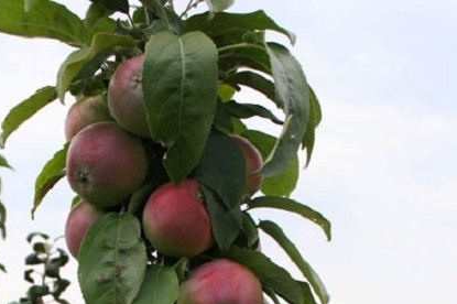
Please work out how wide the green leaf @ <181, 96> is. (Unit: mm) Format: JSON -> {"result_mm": 56}
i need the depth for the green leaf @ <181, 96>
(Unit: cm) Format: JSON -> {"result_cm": 100.8}
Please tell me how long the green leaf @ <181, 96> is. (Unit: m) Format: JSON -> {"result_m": 0.111}
